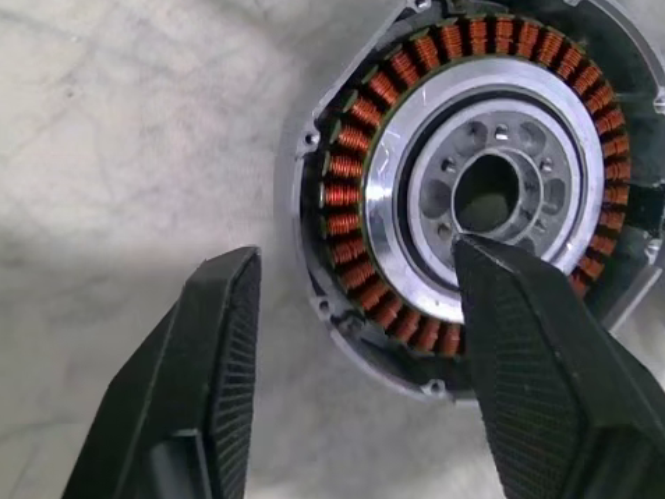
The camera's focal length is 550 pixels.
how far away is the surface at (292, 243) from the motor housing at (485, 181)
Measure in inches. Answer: A straight line from the motor housing at (485, 181) to the surface at (292, 243) would be 1.8 inches long.
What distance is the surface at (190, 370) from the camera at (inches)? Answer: In this image, the depth of the surface at (190, 370) is roughly 2.6 inches.
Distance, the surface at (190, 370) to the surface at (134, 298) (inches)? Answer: The surface at (190, 370) and the surface at (134, 298) sit about 2.4 inches from each other.
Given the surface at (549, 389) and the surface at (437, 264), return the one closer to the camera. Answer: Between the surface at (549, 389) and the surface at (437, 264), the lens is nearest to the surface at (549, 389).
